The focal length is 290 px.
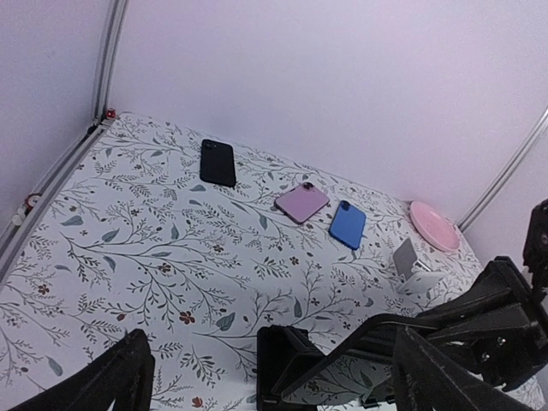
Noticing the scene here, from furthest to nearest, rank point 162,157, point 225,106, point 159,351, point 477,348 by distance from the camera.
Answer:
point 225,106, point 162,157, point 159,351, point 477,348

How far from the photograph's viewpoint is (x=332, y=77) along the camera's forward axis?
0.600 metres

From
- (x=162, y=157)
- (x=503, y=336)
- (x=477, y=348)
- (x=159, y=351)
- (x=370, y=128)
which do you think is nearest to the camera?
(x=503, y=336)

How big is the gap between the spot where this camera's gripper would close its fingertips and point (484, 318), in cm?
15.8

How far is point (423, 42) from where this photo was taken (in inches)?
21.46

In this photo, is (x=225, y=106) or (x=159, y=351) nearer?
(x=159, y=351)

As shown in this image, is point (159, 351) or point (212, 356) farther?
point (212, 356)

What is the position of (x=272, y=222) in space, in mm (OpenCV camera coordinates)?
(2, 38, 524)

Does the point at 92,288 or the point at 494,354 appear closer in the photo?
the point at 494,354

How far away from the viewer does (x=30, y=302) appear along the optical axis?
0.240 metres

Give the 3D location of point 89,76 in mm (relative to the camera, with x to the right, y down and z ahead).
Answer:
(-376, -258, 487)

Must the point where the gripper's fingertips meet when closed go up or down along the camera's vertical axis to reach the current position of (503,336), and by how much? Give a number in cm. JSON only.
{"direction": "down", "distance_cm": 3.8}

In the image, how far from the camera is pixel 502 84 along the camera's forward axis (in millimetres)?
600

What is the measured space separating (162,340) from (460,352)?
29.4 cm

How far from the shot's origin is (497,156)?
0.753 metres

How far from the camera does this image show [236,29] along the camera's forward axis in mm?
521

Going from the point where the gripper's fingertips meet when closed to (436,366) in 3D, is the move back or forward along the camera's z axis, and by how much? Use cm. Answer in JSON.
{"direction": "back", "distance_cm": 2.9}

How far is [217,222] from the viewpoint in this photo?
0.466m

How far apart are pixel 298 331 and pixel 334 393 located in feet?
0.411

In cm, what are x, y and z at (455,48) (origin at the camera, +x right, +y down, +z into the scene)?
(45.2, -37.4, 54.9)

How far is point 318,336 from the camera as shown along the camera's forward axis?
0.375m

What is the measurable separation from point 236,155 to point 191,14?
1.061 feet

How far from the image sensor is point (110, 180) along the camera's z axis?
433 millimetres

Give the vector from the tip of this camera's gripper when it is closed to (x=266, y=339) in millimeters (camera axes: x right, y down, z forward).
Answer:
(-6, 118, 238)

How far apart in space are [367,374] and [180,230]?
32.6 centimetres

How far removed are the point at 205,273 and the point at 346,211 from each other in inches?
14.63

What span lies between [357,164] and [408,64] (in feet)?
0.963
